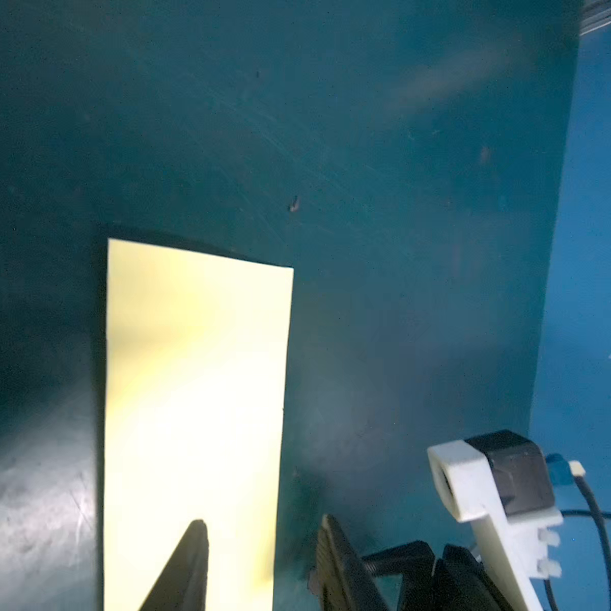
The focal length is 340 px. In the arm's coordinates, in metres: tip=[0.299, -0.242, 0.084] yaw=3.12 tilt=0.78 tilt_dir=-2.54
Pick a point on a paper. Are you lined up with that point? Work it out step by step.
Paper: at (198, 396)
Going straight down, the gripper lands at: (157, 440)
Error right in the image ≈ 0.019 m
Error up in the image ≈ 0.015 m
Image right, in the arm's axes = (cos(yaw), sin(yaw)) = (cos(3.12), sin(3.12)) = (-1.000, 0.022)
Image up, in the arm's axes = (-sin(yaw), cos(yaw)) = (-0.022, -1.000)
Move = error right · image right + error up · image up = 0.019 · (-1.000, 0.022) + 0.015 · (-0.022, -1.000) = (-0.019, -0.015) m
Goal = tip + move = (0.299, -0.242) + (-0.019, -0.015) = (0.280, -0.257) m
Distance to move = √((-0.019)² + (-0.015)²) = 0.024 m
Lined up (within 0.02 m)? 0.024 ≥ 0.02, so no
